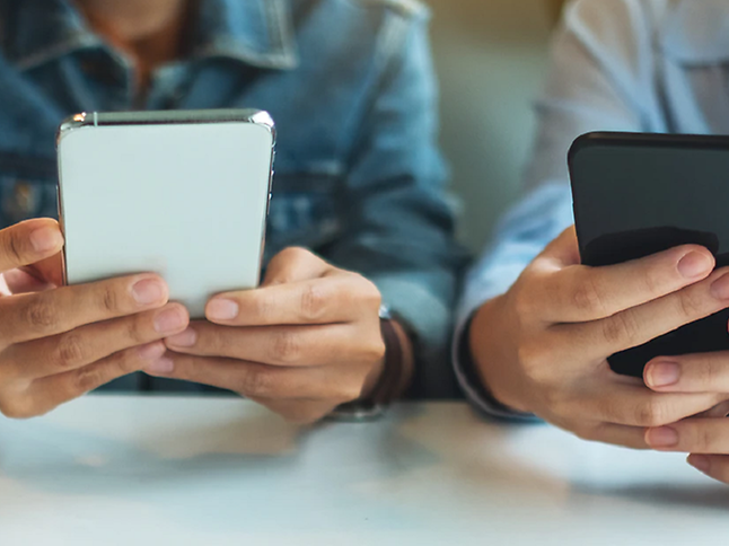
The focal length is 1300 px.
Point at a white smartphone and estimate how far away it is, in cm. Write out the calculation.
Location: (167, 199)
Endpoints: (59, 192), (269, 203)
Size in pixels = sqrt((269 - 59)^2 + (203 - 192)^2) = 210 px
Actual size ≈ 7.4 cm
Distance from the camera = focal length * actual size / size in pixels = 1300 * 7.4 / 210 = 45.8 cm
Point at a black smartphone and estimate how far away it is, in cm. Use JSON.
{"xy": [685, 213], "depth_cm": 44.4}
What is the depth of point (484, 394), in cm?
53.1
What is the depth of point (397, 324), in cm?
57.1
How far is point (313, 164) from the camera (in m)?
0.67
